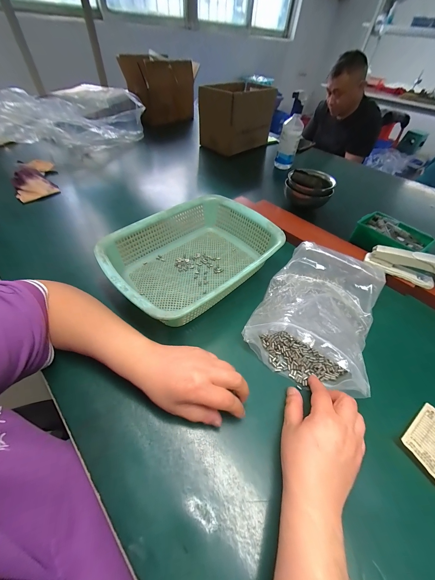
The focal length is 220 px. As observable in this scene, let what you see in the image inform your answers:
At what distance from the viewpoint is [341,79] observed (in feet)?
3.606

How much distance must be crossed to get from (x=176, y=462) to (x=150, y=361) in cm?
11.6

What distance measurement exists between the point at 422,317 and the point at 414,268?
0.108 metres

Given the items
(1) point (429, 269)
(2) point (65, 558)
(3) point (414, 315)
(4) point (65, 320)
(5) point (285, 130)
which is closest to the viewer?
(2) point (65, 558)

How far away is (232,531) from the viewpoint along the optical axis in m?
0.215

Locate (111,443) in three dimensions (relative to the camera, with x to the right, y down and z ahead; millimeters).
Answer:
(-122, 175, 254)

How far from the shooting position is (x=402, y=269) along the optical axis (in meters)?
0.435

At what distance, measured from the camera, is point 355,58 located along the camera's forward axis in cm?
105.8

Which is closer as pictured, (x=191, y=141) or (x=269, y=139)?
(x=269, y=139)

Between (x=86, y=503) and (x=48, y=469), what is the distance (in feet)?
0.167

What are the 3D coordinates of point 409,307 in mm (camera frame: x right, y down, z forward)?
(391, 36, 452)

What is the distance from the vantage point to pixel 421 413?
0.295 m

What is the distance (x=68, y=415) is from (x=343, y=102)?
172.6 cm

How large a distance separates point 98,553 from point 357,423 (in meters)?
0.280

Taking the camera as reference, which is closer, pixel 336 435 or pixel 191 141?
pixel 336 435

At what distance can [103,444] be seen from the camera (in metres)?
0.253

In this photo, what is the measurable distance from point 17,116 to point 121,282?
3.144ft

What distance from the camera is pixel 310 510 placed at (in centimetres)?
19.5

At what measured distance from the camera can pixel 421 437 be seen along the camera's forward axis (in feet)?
0.891

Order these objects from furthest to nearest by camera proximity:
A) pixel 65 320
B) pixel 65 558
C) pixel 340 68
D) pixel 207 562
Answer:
pixel 340 68
pixel 65 320
pixel 207 562
pixel 65 558

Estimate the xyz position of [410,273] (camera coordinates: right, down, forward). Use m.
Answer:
(0.377, -0.032, 0.433)

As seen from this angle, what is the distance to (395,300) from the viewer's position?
461 millimetres
